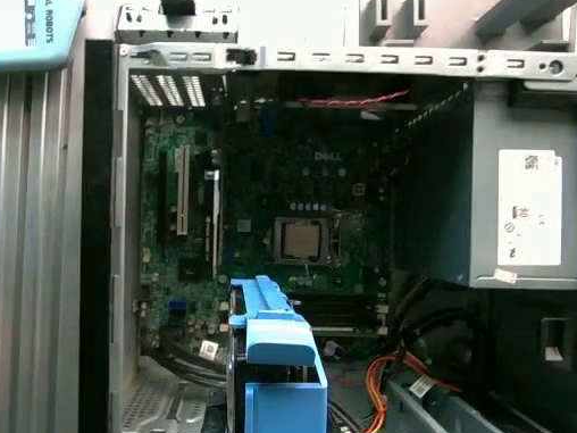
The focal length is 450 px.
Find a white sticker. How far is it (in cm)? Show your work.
Location: (529, 174)
Opposite edges: (529, 150), (529, 265)
Apparent size = 265 − 150 = 115 px
Real size ≈ 7.7 cm
Depth = focal length × real size / apparent size = 450 × 7.7 / 115 = 30.1 cm
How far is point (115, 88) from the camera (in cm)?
28.8
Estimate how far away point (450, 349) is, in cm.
45.2
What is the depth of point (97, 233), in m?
0.28
